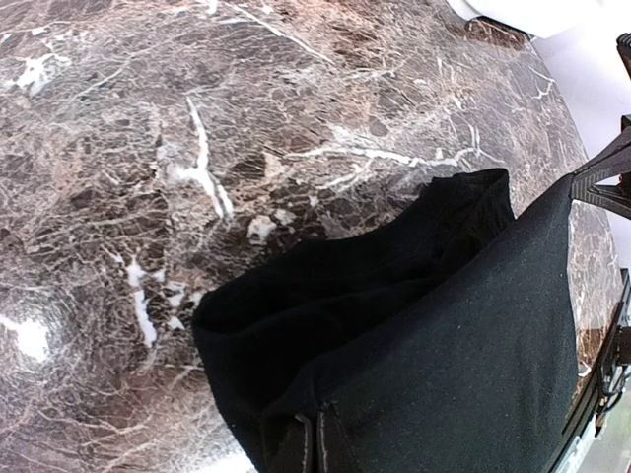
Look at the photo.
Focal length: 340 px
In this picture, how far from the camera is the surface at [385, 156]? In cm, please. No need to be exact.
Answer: 22 cm.
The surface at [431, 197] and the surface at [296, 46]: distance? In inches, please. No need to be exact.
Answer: 5 in.
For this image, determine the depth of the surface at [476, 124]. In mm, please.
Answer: 278 mm.
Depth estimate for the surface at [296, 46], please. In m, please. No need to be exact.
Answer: 0.20 m.
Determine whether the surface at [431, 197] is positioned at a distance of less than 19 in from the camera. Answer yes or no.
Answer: Yes.
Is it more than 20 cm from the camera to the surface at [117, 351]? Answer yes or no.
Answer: No.
